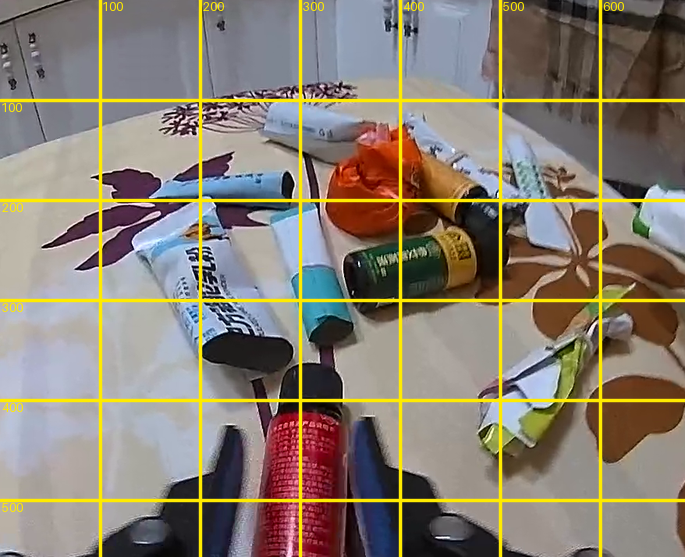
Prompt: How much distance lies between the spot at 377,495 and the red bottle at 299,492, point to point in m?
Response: The straight-line distance between the spot at 377,495 and the red bottle at 299,492 is 0.025m.

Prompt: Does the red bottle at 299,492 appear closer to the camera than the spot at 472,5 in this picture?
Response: yep

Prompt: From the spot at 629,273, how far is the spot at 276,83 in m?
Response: The real-world distance between the spot at 629,273 and the spot at 276,83 is approximately 1.158m.

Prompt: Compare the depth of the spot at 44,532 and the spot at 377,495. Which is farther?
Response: Given the spot at 44,532 and the spot at 377,495, the farther one from the lens is the spot at 44,532.

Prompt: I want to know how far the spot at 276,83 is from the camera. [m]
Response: The camera is separated from the spot at 276,83 by 1.200m.

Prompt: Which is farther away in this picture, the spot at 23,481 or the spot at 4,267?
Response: Checking the spot at 23,481 against the spot at 4,267, the farther from the camera turns out to be the spot at 4,267.

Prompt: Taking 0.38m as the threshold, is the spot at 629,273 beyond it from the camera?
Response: nope

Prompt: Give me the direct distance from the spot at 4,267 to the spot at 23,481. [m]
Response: From the spot at 4,267 to the spot at 23,481 it is 0.143m.

